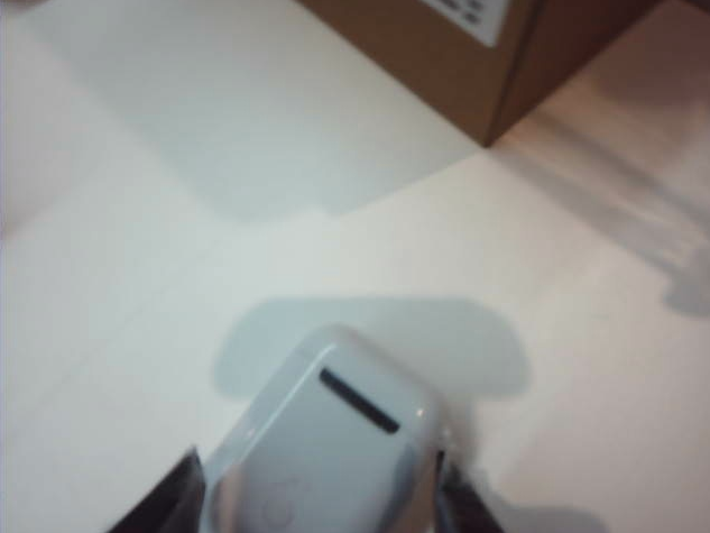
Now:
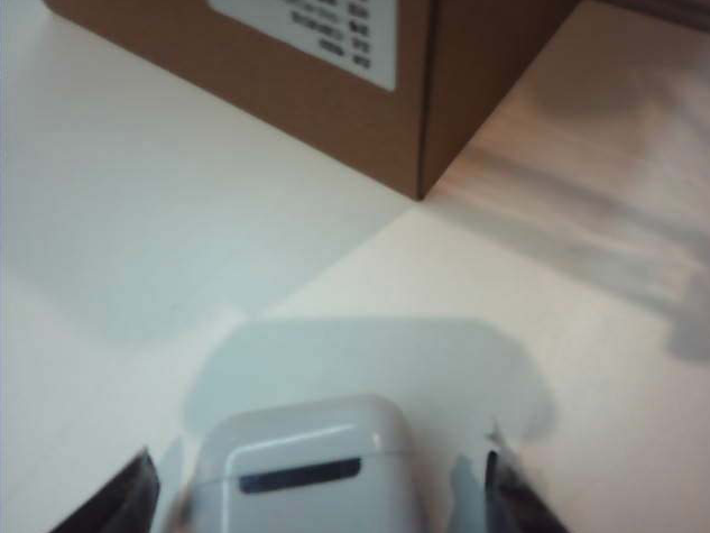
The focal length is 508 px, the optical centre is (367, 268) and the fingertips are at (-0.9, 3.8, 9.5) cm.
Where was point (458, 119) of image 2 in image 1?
[535, 83]
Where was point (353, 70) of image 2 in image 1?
[461, 23]
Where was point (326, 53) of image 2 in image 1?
[442, 5]
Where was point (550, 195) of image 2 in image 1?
[597, 164]
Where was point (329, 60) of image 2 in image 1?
[442, 11]
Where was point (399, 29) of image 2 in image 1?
out of view
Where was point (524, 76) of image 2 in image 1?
[596, 59]
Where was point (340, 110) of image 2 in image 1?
[439, 56]
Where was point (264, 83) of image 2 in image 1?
[376, 21]
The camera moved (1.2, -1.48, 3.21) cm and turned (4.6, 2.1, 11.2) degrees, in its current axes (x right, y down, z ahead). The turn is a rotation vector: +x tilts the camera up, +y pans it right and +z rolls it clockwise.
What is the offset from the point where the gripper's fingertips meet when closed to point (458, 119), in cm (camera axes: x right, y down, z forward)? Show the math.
Same point in image 1: (535, 83)
Lens distortion: small
Without the rotation = (535, 83) rotated by (-4.6, -2.1, -11.2) degrees = (477, 103)
Shift in x = 477 − 458 = 19 px
Pixels from centre = 477 − 367 = 110 px
Depth = (focal length × move right − pixels from centre × move ahead) / shift = (508 × 1.2 − 110 × 3.21) / 19 = (609.6 − 353.1) / 19 = 256.5 / 19 = 13.5 cm
Right of the camera = (x − centre x) × depth / focal length = (458 − 367) × 13.5 / 508 = 2.4 cm
Down from the camera = (y − centre y) × depth / focal length = (119 − 268) × 13.5 / 508 = -4.0 cm
Offset = (right, down, depth) − fingertips = (2.4, -4.0, 13.5) − (-0.9, 3.8, 9.5) = (3.3, -7.8, 4.0) cm
Is that point where the fingertips would close? no
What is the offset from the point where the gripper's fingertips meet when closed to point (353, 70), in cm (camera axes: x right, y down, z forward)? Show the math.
Same point in image 1: (461, 23)
Lens distortion: small
Without the rotation = (461, 23) rotated by (-4.6, -2.1, -11.2) degrees = (396, 61)
Shift in x = 396 − 353 = 43 px
Pixels from centre = 396 − 367 = 29 px
Depth = (focal length × move right − pixels from centre × move ahead) / shift = (508 × 1.2 − 29 × 3.21) / 43 = (609.6 − 93.09) / 43 = 516.51 / 43 = 12.0 cm
Right of the camera = (x − centre x) × depth / focal length = (353 − 367) × 12.0 / 508 = -0.3 cm
Down from the camera = (y − centre y) × depth / focal length = (70 − 268) × 12.0 / 508 = -4.7 cm
Offset = (right, down, depth) − fingertips = (-0.3, -4.7, 12.0) − (-0.9, 3.8, 9.5) = (0.6, -8.5, 2.5) cm
Is that point where the fingertips would close? no
